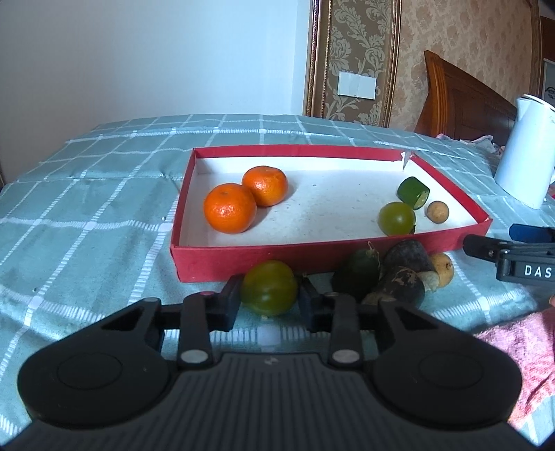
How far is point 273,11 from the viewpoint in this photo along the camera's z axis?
68.0cm

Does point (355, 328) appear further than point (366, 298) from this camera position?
No

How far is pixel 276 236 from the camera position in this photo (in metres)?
0.219

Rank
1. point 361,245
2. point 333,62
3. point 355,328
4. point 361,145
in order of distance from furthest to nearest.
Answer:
point 333,62 > point 361,145 > point 361,245 > point 355,328

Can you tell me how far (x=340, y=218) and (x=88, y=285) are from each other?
23.2cm

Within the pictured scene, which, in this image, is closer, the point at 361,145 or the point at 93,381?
the point at 93,381

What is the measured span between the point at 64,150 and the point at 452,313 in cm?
67.6

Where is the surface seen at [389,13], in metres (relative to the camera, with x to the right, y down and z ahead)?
(0.468, -0.806, 0.684)

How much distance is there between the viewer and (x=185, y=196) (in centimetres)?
22.6

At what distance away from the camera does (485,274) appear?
18.5 cm

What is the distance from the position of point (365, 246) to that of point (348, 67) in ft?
2.810

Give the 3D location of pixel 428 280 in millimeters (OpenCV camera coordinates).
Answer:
(110, 42, 151)

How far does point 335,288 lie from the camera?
0.553 ft

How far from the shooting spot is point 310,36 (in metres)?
0.683

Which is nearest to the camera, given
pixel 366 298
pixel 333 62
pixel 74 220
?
pixel 366 298

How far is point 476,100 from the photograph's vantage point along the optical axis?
1.014 m

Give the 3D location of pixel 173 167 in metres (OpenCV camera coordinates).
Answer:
(-0.132, -0.071, 0.334)

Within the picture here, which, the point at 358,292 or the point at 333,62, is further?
the point at 333,62

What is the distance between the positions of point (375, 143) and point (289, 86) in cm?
50.4

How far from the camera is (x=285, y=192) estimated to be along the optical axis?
0.251 meters

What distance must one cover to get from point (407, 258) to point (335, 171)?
202mm

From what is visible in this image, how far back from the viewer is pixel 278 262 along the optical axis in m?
0.153

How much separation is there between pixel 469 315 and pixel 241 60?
902 mm
